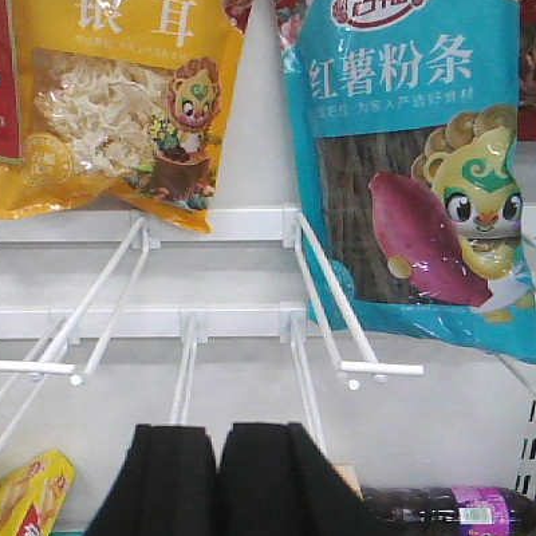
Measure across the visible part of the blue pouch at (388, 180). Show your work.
Real size ~ 16.9 cm
Opposite edges: (300, 187), (510, 171)
Size in the image = sqrt((510 - 300)**2 + (187 - 171)**2) = 211 px
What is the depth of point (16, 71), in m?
0.479
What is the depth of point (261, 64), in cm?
56.3
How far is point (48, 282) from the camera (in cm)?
63.7
